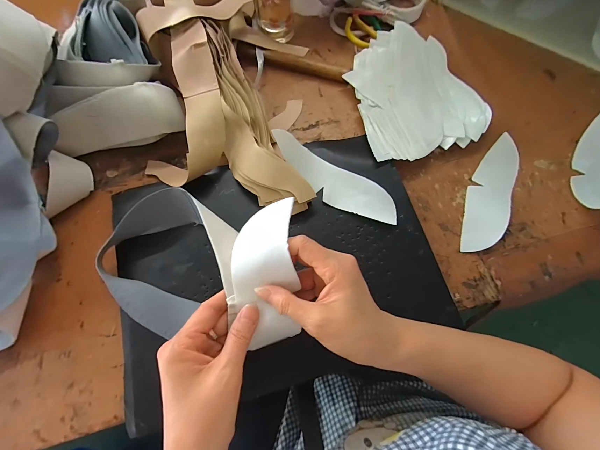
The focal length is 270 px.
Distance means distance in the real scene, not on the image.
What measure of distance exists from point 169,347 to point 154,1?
53.6 centimetres

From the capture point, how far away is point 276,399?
0.401 metres

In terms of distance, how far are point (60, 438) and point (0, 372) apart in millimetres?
116

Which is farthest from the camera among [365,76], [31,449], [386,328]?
[365,76]

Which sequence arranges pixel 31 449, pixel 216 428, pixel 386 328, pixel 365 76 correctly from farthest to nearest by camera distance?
pixel 365 76
pixel 31 449
pixel 386 328
pixel 216 428

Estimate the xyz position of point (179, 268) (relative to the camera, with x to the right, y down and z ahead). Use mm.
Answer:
(-162, 59, 358)

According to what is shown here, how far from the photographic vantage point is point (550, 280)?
0.363m

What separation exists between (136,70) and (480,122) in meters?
0.528

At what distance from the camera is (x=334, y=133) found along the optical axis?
0.449 metres

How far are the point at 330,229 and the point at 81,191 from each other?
369mm

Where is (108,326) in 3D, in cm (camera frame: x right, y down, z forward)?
(-25.1, 13.4, 35.0)

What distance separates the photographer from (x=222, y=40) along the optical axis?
16.42 inches

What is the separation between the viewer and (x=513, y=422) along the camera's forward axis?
0.821 ft

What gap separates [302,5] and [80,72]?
15.64 inches

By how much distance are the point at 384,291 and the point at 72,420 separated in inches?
16.14

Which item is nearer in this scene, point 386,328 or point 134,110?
point 386,328

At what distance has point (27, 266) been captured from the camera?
33.3 centimetres

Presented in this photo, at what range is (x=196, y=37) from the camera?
408 mm

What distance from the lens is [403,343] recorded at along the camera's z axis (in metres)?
0.232

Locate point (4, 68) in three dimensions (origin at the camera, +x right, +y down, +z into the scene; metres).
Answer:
(-0.328, -0.174, 0.295)

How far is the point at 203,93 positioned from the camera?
386mm

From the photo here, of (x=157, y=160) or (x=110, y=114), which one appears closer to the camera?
(x=110, y=114)

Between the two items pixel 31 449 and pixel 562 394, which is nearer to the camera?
pixel 562 394
